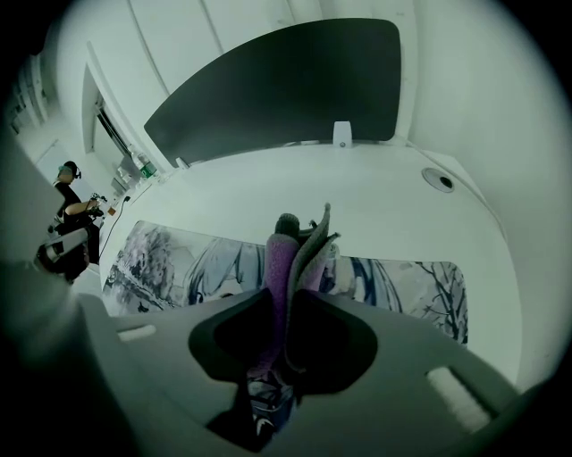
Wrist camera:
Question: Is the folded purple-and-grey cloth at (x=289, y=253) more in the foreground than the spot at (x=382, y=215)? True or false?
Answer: True

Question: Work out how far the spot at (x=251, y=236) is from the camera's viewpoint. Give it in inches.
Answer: 7.1 in

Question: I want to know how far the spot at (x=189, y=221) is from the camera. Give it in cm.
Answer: 24.0 cm

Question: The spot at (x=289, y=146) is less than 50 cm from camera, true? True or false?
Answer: True

